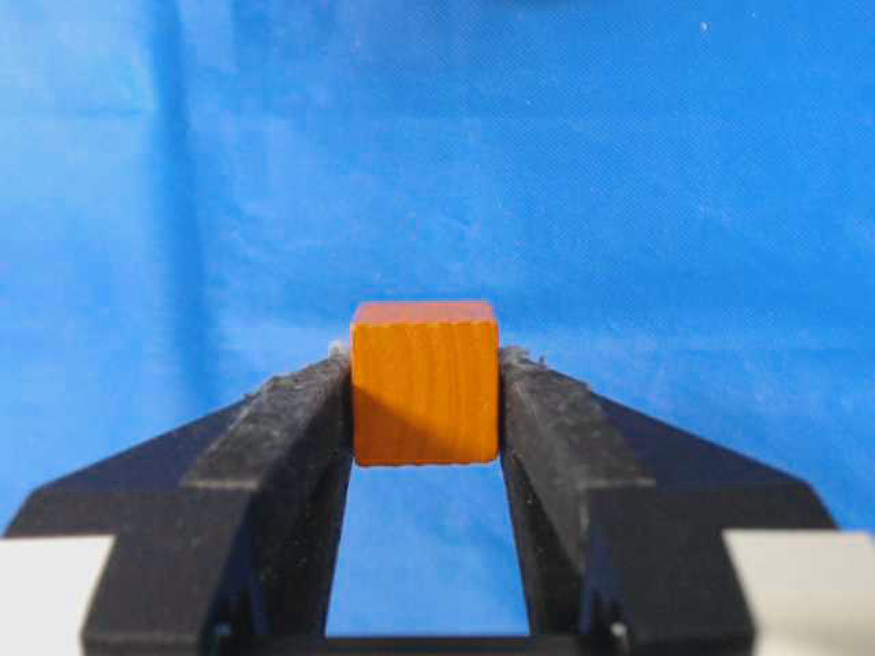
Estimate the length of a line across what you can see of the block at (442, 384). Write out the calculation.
Actual span: about 2.4 cm
Edge pixels: (353, 384), (498, 384)
Span in the image = 498 - 353 = 145 px
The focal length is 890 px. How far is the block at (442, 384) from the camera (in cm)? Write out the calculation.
Depth = focal length * actual span / span in the image = 890 * 2.4 / 145 = 14.7 cm
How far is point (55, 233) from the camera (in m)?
0.310
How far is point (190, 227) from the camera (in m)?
0.311
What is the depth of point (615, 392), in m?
0.321
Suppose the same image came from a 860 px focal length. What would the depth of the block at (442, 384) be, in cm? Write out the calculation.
Depth = focal length * actual span / span in the image = 860 * 2.4 / 145 = 14.2 cm
